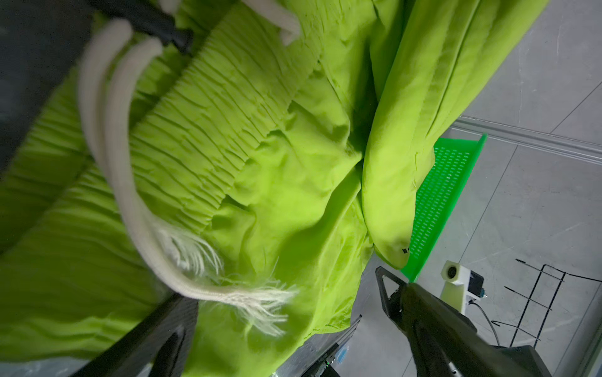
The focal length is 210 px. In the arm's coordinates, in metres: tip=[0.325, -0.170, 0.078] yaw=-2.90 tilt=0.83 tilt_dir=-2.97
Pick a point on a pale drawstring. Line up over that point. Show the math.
Pale drawstring: pixel (172, 250)
Spot straight below the gripper: (242, 248)
Gap right in the picture ≈ -0.032 m
Gap up in the picture ≈ 0.029 m
Picture right, in the arm's axes = (cos(yaw), sin(yaw)) = (cos(-2.90), sin(-2.90)) = (-0.971, -0.239)
Picture up, in the arm's axes = (-sin(yaw), cos(yaw)) = (0.239, -0.971)
Move = gap right × picture right + gap up × picture up = -0.032 × (-0.971, -0.239) + 0.029 × (0.239, -0.971) = (0.038, -0.021) m
Goal = tip + move = (0.325, -0.170) + (0.038, -0.021) = (0.363, -0.191) m
Distance to move = √(0.038² + (-0.021)²) = 0.043 m
Lined up already (within 0.02 m)? 0.043 ≥ 0.02, so no
